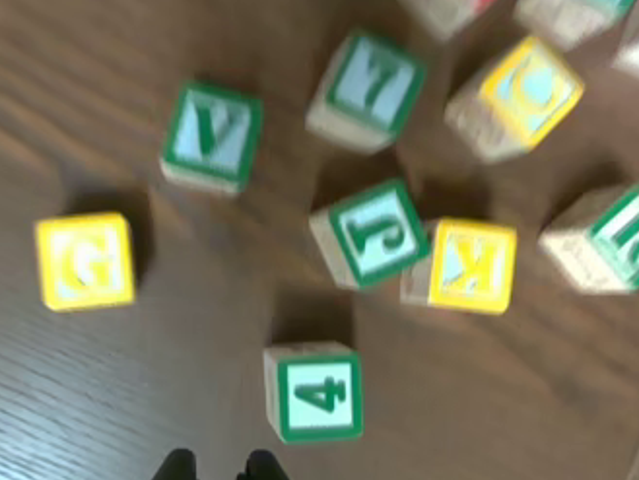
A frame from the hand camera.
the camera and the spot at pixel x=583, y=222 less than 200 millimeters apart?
No
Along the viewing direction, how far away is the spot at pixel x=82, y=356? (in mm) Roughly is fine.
234 millimeters
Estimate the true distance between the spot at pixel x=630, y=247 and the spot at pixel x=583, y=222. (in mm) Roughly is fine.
18 millimeters
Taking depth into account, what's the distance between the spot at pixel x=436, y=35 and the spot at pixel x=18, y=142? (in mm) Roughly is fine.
174 millimeters
